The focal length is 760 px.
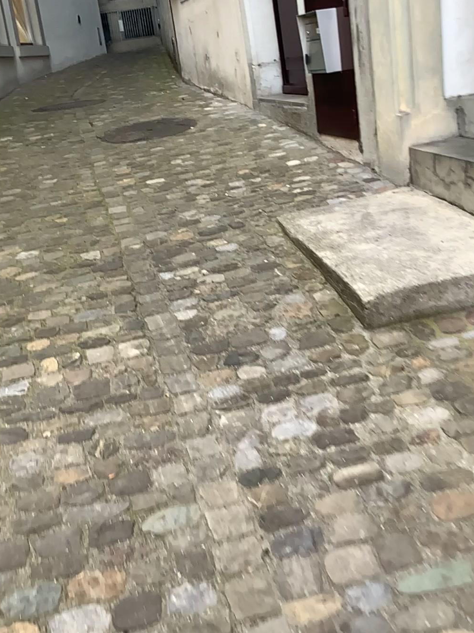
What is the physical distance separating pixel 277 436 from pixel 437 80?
6.91ft

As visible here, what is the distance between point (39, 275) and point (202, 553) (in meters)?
1.76

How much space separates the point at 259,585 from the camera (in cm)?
158

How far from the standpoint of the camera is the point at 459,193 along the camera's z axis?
2.95 m

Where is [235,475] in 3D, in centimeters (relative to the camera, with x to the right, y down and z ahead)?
(0, 39, 188)

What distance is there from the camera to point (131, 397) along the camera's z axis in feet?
7.29

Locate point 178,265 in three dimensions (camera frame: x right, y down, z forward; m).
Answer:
(-0.23, -0.20, 3.01)

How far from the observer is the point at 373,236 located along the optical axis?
2.83 meters

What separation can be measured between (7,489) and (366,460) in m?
0.88

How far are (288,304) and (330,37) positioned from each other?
195 centimetres

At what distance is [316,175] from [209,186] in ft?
1.84

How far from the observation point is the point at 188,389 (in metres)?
2.22

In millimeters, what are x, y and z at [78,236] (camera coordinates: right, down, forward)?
(-731, -368, 3504)

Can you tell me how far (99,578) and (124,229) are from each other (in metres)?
2.11

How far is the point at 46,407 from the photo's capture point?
7.27 ft

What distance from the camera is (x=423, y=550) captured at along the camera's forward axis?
5.28ft

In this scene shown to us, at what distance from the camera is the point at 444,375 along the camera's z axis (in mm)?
2132

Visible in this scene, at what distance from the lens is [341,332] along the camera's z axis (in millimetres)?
2387
